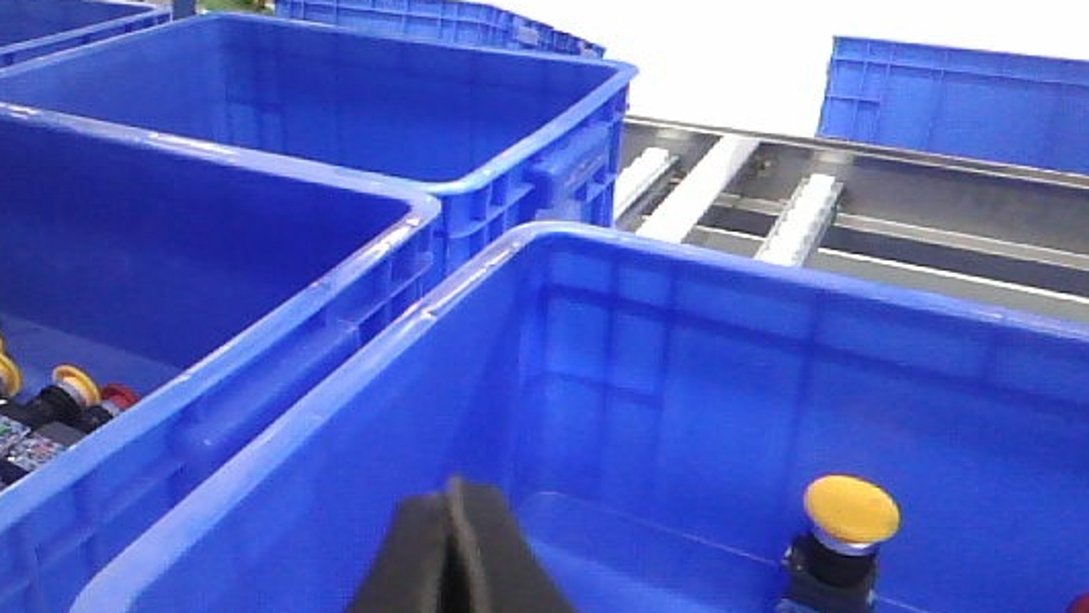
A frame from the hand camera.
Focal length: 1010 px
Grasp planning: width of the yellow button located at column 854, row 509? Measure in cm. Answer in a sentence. The yellow button located at column 854, row 509 has a width of 3.8 cm.
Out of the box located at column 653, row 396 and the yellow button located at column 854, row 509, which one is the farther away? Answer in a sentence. In this photo, of the box located at column 653, row 396 and the yellow button located at column 854, row 509, the more distant one is the box.
